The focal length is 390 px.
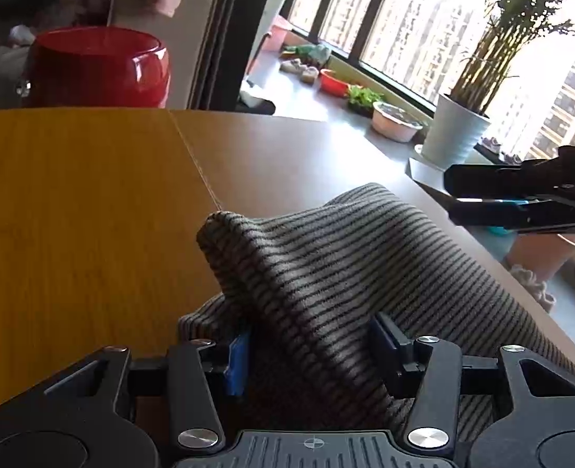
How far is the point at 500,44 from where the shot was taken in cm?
162.5

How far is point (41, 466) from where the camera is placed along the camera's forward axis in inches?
1.88

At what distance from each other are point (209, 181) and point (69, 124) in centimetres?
16.5

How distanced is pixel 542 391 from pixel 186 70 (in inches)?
36.53

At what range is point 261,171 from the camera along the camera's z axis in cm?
37.4

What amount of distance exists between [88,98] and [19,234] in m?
0.339

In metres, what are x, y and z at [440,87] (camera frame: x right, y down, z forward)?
(1.029, -0.997, 2.373)

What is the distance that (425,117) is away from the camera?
93.02 inches

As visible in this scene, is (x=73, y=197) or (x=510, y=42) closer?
(x=73, y=197)

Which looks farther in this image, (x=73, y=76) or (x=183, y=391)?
(x=73, y=76)

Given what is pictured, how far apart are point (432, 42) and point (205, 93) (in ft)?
6.443

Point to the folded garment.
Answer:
(364, 272)

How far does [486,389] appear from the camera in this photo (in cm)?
8.7

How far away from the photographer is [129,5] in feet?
2.213

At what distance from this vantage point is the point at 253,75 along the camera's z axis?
2580 mm

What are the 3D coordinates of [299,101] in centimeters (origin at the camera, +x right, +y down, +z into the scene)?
(7.2, -84.4, 239.7)

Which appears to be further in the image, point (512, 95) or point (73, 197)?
point (512, 95)

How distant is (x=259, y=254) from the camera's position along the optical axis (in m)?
0.132
